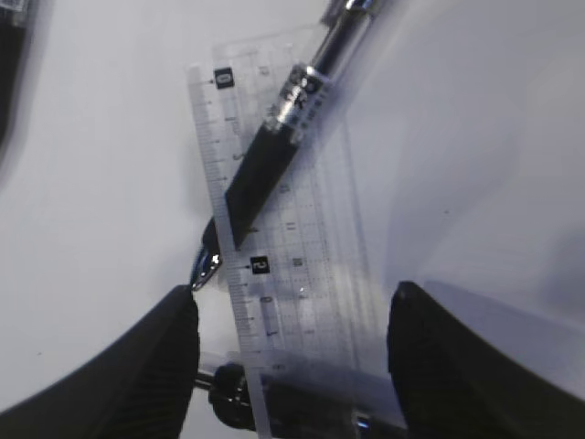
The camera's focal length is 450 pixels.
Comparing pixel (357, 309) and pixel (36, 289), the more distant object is pixel (36, 289).
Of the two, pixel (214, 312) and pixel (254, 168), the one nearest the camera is pixel (254, 168).
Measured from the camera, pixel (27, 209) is 15 centimetres away.
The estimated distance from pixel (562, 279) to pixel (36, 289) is 16 centimetres.
